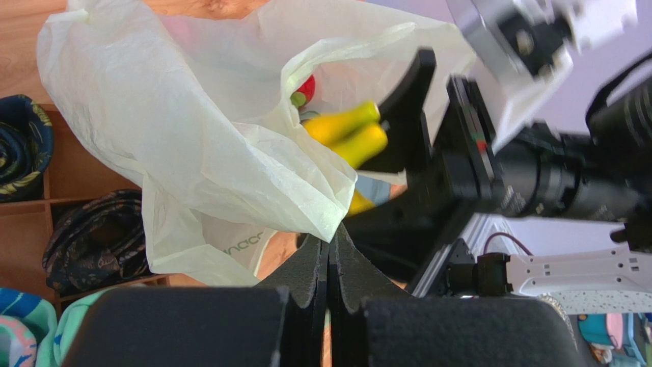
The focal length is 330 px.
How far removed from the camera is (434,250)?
0.181 metres

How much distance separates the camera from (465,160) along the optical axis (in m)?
0.152

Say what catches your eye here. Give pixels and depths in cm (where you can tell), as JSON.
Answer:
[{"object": "red fruit", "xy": [307, 88]}, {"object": "pale cream plastic bag", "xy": [191, 130], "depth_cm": 13.8}]

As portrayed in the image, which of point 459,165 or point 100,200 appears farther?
point 100,200

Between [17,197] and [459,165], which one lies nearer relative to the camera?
[459,165]

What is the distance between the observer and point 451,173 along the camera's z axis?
0.481 feet

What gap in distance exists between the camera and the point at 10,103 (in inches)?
10.40

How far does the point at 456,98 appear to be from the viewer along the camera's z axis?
17.7 cm

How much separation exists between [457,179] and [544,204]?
0.276ft

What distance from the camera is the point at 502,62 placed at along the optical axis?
0.137m

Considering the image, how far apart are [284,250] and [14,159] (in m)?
0.296

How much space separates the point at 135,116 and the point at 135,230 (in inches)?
7.65

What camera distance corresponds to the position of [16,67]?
32.3 cm

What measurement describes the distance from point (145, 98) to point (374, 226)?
0.127m

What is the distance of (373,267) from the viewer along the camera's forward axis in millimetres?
95

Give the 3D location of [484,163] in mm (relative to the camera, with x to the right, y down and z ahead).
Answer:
(72, -11, 153)

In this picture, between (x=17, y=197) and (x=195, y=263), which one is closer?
(x=195, y=263)

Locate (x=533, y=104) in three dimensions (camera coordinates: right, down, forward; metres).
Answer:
(0.093, -0.038, 0.151)
